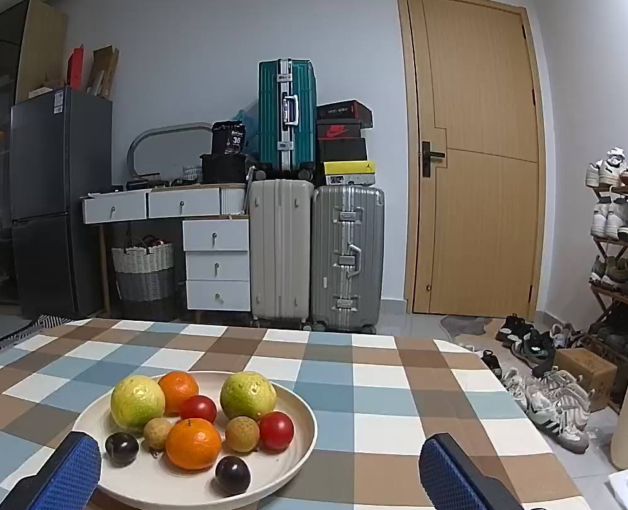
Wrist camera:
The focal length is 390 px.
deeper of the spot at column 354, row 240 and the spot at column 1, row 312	The spot at column 1, row 312.
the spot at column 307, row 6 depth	217 cm.
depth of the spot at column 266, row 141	188 cm.
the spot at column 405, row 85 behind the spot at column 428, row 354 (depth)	168 cm.
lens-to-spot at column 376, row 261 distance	184 cm.
